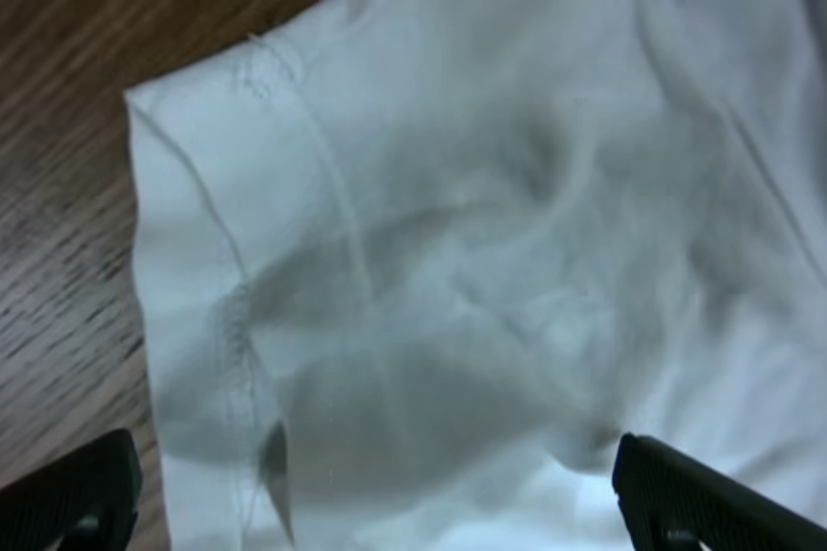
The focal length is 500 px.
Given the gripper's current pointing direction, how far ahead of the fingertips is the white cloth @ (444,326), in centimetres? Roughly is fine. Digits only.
2

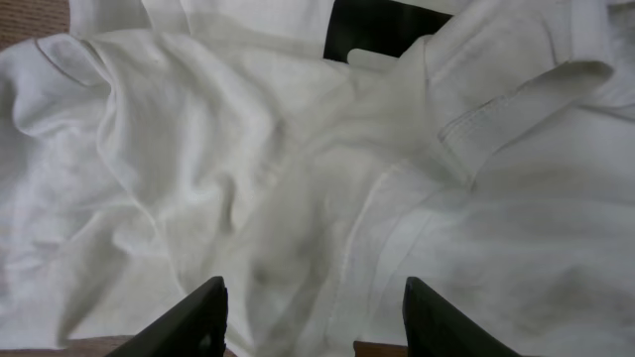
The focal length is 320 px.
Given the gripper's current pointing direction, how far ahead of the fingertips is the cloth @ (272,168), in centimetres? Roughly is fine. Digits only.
5

